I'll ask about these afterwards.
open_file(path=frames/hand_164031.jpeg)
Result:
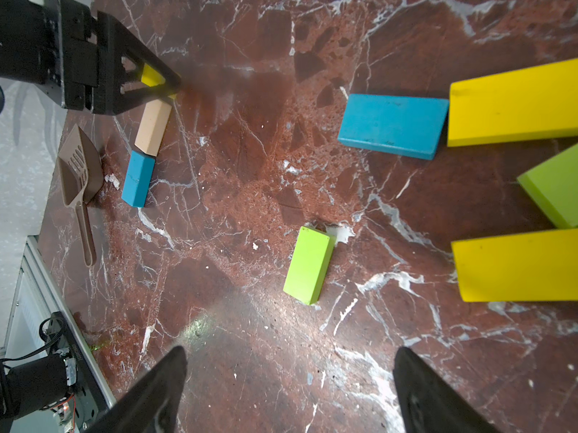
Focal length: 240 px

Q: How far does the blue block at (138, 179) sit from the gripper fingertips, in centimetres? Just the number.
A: 28.4
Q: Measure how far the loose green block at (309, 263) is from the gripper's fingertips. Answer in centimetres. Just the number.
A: 8.6
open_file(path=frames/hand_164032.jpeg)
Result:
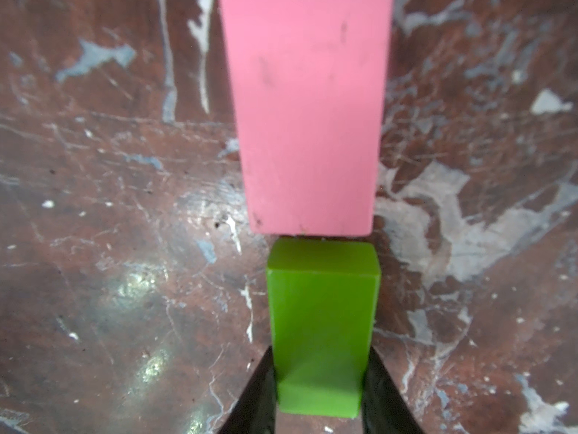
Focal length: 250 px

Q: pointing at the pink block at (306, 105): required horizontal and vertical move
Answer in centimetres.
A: left: 0.3, up: 8.4
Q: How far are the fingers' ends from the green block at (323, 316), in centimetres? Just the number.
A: 3.4
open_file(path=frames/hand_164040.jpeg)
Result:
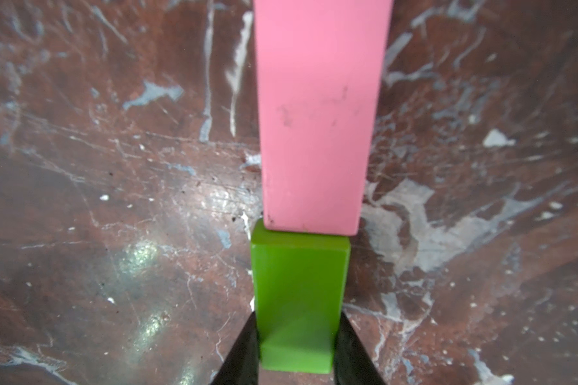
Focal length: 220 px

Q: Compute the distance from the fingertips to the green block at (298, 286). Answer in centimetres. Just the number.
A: 3.4
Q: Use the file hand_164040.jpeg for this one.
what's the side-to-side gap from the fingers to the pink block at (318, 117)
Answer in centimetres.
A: right: 0.5
